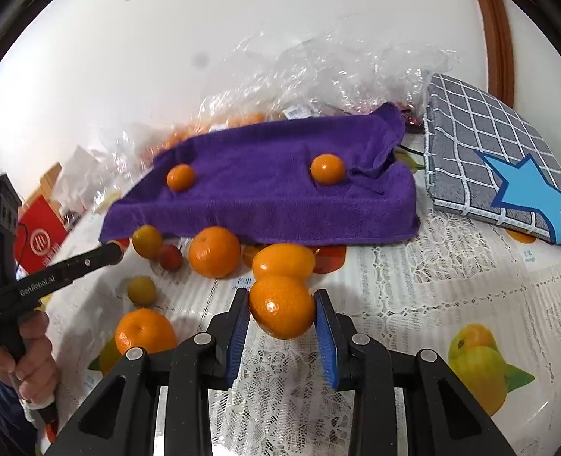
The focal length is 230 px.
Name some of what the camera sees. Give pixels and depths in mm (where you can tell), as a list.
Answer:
- orange (282, 307): 99 mm
- red box (40, 237)
- towel (270, 192)
- blue star (494, 159)

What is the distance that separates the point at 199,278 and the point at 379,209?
149 millimetres

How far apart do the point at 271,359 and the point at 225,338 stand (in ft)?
0.19

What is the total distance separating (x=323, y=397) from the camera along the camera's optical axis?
3.77 inches

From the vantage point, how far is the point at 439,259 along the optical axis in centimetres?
13.8

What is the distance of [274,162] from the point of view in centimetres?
28.8

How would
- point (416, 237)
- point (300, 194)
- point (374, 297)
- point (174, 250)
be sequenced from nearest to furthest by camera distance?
point (374, 297)
point (416, 237)
point (174, 250)
point (300, 194)

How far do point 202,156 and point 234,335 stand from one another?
35.5 cm

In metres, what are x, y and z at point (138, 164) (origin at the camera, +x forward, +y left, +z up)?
(0.391, 0.287, 0.131)

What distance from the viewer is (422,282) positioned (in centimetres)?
13.2

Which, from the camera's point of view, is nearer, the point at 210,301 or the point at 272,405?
the point at 272,405

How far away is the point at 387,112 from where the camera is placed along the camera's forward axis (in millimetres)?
270

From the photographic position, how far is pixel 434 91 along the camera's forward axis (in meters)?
0.24

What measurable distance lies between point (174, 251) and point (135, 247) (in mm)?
52

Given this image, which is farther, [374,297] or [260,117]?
[260,117]

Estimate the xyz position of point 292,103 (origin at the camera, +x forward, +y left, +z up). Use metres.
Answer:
(0.356, -0.020, 0.215)

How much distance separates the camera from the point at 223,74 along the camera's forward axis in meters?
0.39

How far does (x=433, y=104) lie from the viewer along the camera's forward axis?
0.23m
